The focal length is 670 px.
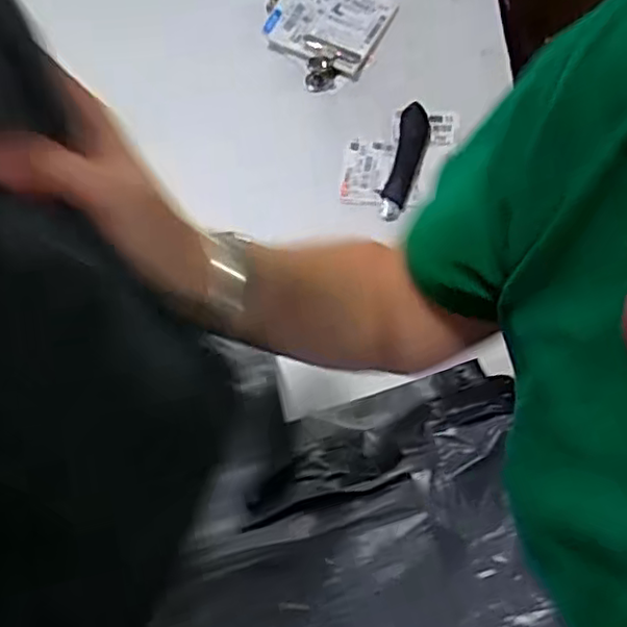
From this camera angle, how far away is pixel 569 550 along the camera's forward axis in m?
0.34

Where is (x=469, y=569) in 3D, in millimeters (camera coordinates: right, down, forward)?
(116, 191, 501)

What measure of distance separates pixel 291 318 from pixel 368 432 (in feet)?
1.02

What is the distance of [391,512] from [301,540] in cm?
7.0

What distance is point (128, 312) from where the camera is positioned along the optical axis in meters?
0.30

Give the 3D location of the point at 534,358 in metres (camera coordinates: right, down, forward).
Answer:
(0.110, 0.022, 0.333)

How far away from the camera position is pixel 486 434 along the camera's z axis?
1.692 ft

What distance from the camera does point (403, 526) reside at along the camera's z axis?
504mm

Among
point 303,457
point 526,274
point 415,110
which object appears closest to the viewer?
point 526,274

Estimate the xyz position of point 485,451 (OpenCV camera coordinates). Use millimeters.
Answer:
(131, 105, 512)

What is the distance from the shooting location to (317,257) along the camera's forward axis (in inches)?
16.75

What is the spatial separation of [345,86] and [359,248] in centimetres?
45.4

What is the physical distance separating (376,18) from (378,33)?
0.077 ft

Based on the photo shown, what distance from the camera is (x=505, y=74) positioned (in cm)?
85.5

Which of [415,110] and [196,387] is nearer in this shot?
[196,387]

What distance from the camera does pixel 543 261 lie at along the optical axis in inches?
12.02

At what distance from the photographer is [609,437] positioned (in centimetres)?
30.3

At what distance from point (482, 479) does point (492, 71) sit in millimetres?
563

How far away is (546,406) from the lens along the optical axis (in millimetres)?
333

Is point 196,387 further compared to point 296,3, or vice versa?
point 296,3

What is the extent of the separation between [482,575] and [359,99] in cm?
57.4

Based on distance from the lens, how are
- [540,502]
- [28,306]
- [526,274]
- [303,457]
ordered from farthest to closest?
[303,457]
[540,502]
[526,274]
[28,306]
